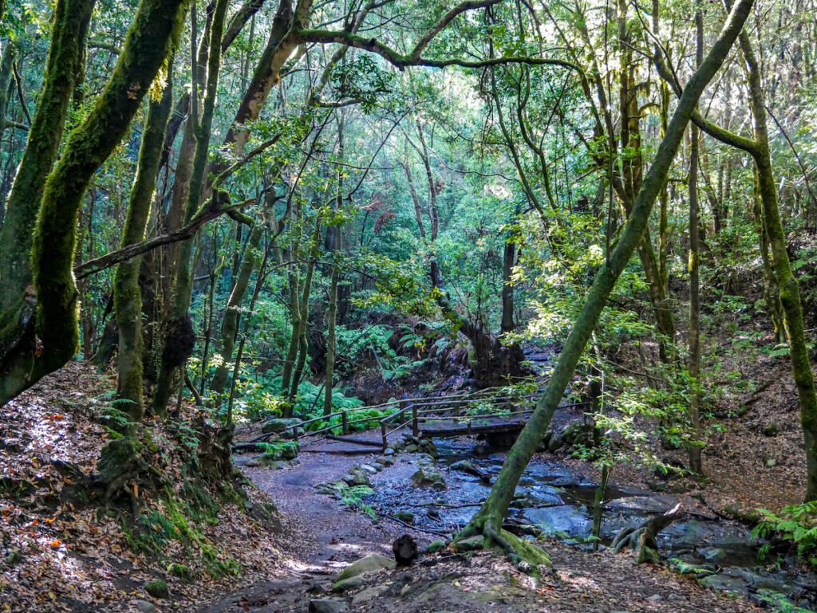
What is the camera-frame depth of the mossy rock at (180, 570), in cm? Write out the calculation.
Edges: (168, 566), (193, 578)
Actual size parallel to the image plane ≈ 28.3 cm
Size in pixels = √((193 - 168)² + (578 - 566)²) = 28 px
Focal length ≈ 500 px
Depth = focal length · actual size / size in pixels = 500 · 28.3 / 28 = 505.4 cm
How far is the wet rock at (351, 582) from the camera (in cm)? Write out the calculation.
Edges: (332, 588), (367, 578)
Actual size parallel to the image plane ≈ 37.5 cm
Size in pixels = √((367 - 332)² + (588 - 578)²) = 36 px
Depth = focal length · actual size / size in pixels = 500 · 37.5 / 36 = 520.8 cm
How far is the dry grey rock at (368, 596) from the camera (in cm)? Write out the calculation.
Edges: (351, 604), (388, 586)
Actual size parallel to the image plane ≈ 38.1 cm
Size in pixels = √((388 - 351)² + (604 - 586)²) = 41 px
Depth = focal length · actual size / size in pixels = 500 · 38.1 / 41 = 464.6 cm
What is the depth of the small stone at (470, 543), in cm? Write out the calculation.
Edges: (453, 546), (484, 541)
Actual size parallel to the image plane ≈ 33.0 cm
Size in pixels = √((484 - 453)² + (546 - 541)²) = 31 px
Depth = focal length · actual size / size in pixels = 500 · 33.0 / 31 = 532.3 cm
